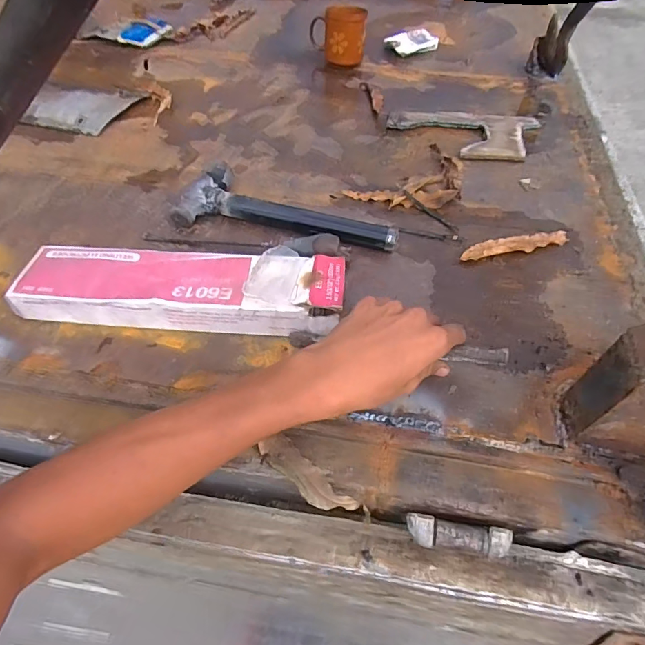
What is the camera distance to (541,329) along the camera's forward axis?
1.454 feet

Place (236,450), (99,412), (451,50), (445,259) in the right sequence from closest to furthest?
(236,450) < (99,412) < (445,259) < (451,50)

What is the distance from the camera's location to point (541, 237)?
52.1cm

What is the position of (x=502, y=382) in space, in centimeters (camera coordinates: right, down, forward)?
(16.9, 5.6, 41.0)

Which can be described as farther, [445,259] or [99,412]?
[445,259]

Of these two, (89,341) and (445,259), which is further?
(445,259)

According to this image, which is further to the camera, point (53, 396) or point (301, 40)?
point (301, 40)

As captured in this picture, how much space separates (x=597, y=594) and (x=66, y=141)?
0.832 metres

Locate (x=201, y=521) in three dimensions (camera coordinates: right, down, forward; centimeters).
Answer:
(-11.1, 18.2, 40.5)

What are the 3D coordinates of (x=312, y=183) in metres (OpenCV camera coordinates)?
(-0.014, -0.187, 0.586)

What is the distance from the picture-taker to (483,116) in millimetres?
680

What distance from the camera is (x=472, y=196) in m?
0.570

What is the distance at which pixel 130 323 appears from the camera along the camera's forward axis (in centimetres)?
44.3

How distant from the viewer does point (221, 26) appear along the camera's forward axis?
88.8 centimetres

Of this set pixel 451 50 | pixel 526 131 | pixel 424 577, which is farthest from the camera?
pixel 451 50

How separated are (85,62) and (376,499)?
880 millimetres

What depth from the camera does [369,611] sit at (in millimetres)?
429

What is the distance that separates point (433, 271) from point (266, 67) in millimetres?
551

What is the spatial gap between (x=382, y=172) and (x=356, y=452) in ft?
1.285

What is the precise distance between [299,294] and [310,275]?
1.04 inches

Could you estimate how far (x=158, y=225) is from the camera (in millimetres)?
546

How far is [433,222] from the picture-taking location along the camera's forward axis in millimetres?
540

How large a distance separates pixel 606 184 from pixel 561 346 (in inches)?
12.40
